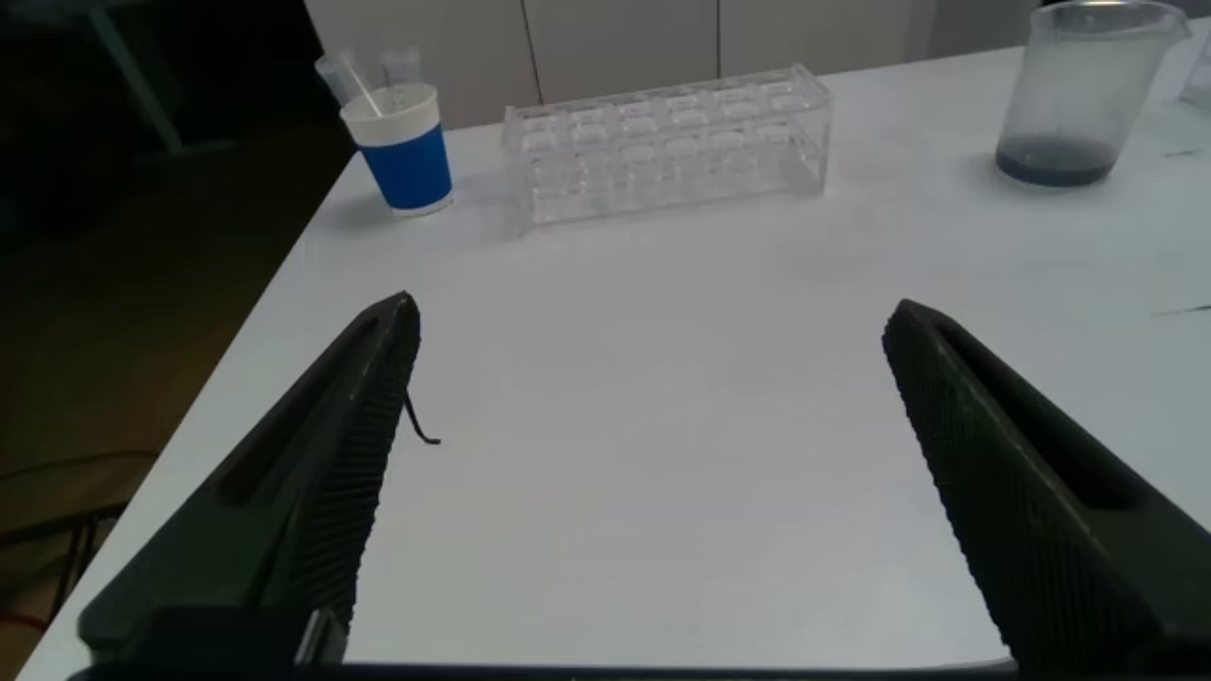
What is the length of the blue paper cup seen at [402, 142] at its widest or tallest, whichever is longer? Roughly 10.1 centimetres.
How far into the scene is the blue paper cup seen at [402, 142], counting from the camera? It's 48.0 centimetres away.
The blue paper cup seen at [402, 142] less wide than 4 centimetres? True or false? False.
